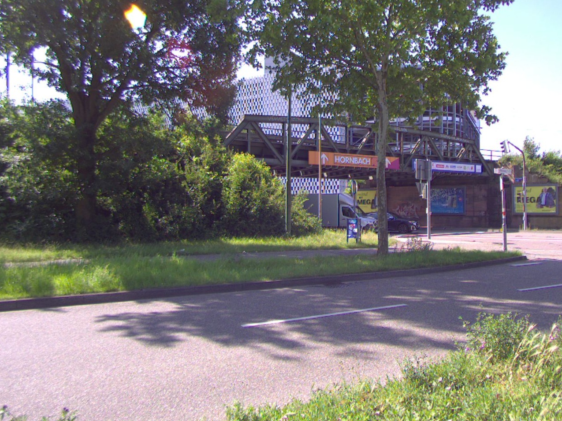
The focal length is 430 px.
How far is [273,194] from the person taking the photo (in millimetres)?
25270

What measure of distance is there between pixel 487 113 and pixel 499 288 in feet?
28.5

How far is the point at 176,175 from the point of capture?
2386 centimetres

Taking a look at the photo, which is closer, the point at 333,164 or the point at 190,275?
the point at 190,275

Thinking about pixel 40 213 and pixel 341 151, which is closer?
pixel 40 213

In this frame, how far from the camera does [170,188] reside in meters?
23.1

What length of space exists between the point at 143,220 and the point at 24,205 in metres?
4.96

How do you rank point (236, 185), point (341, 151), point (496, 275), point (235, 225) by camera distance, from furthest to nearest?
1. point (341, 151)
2. point (236, 185)
3. point (235, 225)
4. point (496, 275)

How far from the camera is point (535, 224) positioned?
110 feet

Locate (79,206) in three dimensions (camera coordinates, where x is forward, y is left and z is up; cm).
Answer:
(1960, 881, 19)

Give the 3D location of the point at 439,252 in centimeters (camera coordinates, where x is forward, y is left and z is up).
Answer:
(1384, -516, -130)

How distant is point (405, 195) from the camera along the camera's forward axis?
153ft

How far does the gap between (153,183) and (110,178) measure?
2.45 meters

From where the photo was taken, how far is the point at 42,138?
18.8 m

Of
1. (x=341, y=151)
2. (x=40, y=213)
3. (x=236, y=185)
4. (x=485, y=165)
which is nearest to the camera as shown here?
(x=40, y=213)

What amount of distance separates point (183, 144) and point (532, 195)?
110 feet

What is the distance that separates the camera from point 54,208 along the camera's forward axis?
1998 centimetres

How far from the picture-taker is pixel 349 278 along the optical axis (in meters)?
10.4

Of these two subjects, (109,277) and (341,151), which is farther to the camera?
(341,151)

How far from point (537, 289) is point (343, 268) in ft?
13.9

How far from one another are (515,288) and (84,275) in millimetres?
8497

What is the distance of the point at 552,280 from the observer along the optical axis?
930 centimetres

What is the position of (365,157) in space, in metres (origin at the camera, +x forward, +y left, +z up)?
(36.14, -7.17, 4.32)
